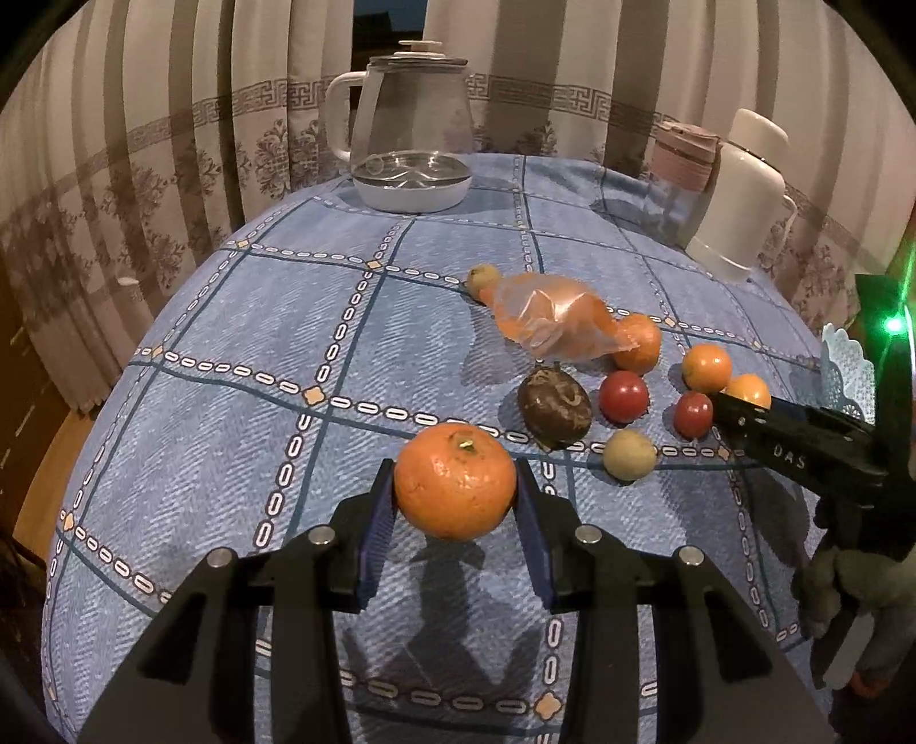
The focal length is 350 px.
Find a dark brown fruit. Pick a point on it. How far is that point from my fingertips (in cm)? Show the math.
Where the fingertips would meet: pixel (453, 469), depth ≈ 13.1 cm
Dark brown fruit: pixel (555, 404), depth ≈ 16.6 cm
Forward = object depth - fingertip depth = 16.6 - 13.1 = 3.5 cm
Right of the fingertips ≈ 4.9 cm
Down from the fingertips ≈ -2.2 cm
Distance = √(forward² + right² + down²) = √(3.5² + 4.9² + (-2.2)²) = 6.4 cm
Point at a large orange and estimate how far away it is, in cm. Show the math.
Position in the image: (453, 474)
Opposite edges: (394, 475), (515, 487)
Span in pixels = √((515 - 394)² + (487 - 475)²) = 122 px
Physical span ≈ 3.7 cm
Distance = focal length × physical span / span in pixels = 350 × 3.7 / 122 = 10.6 cm
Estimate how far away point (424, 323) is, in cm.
23.0
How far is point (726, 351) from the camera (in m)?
0.248
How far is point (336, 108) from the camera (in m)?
0.336
